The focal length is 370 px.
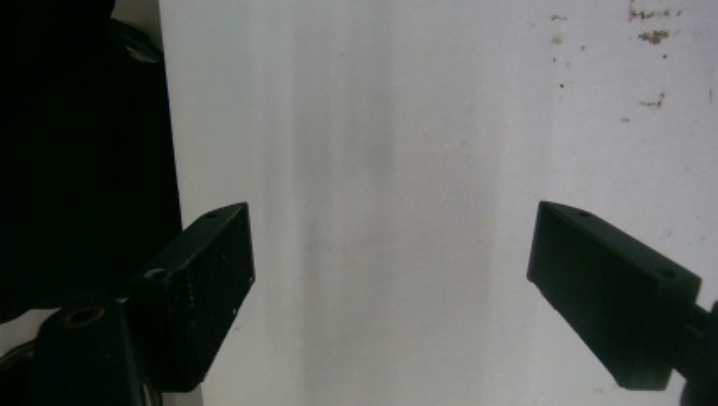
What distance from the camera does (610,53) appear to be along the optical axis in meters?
0.18

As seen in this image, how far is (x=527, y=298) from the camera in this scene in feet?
0.65

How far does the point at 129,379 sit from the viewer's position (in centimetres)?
4.9

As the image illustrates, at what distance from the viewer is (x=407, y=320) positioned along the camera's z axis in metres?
0.19

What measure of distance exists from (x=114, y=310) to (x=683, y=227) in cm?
26.6

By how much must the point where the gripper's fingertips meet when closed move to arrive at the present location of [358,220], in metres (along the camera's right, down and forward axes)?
(-0.009, 0.002, 0.067)

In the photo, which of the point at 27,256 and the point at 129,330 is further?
the point at 27,256

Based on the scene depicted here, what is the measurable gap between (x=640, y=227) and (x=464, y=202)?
104 millimetres

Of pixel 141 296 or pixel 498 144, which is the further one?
pixel 498 144

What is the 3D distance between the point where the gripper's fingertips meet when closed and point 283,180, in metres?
0.08

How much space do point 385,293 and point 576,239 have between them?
0.380 feet

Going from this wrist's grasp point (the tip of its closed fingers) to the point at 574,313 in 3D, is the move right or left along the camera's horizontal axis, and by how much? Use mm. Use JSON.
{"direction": "right", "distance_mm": 41}

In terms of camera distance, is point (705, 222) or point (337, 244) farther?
point (705, 222)

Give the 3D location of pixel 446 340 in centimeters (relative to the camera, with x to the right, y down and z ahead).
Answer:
(4.7, 7.3, 19.5)

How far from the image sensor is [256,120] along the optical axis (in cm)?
16.7

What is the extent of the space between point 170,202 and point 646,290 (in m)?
0.27

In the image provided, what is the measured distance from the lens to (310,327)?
7.24 inches

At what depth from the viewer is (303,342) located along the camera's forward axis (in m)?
0.18

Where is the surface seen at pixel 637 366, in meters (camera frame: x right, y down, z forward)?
(0.052, 0.031, 0.068)

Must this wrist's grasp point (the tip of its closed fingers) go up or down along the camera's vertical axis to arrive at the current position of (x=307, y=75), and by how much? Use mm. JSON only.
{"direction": "up", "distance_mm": 64}

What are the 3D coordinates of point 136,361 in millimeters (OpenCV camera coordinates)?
(-33, 24, 55)

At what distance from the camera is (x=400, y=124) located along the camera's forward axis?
0.18 m

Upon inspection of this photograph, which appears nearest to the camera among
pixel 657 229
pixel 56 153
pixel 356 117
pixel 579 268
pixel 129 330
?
pixel 129 330

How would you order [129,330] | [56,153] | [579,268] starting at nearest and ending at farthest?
[129,330] → [579,268] → [56,153]

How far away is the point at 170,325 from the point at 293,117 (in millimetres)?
121

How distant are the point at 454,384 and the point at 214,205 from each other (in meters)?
0.16

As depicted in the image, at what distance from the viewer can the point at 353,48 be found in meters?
0.17
